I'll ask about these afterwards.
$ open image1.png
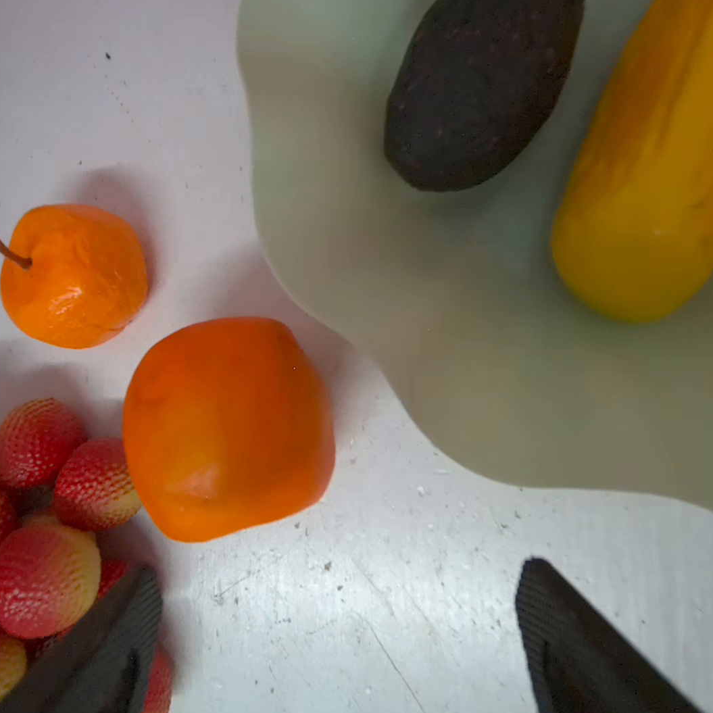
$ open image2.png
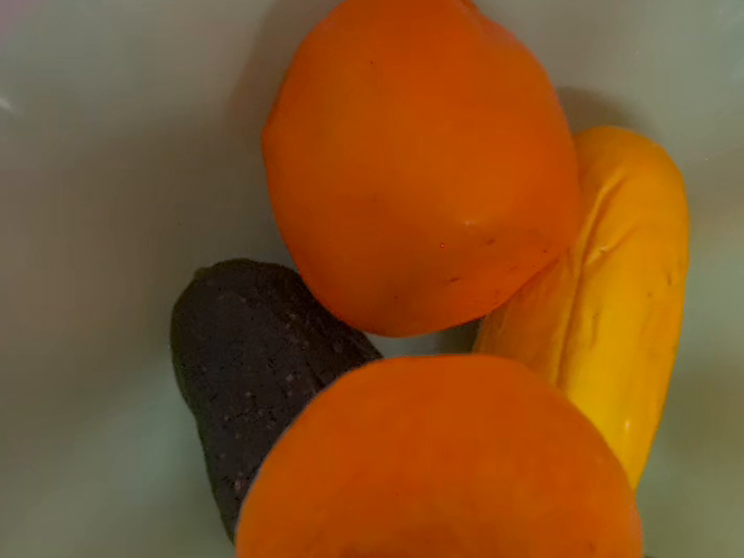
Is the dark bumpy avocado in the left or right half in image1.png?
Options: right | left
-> right
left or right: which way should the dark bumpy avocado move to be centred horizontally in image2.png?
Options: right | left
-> right
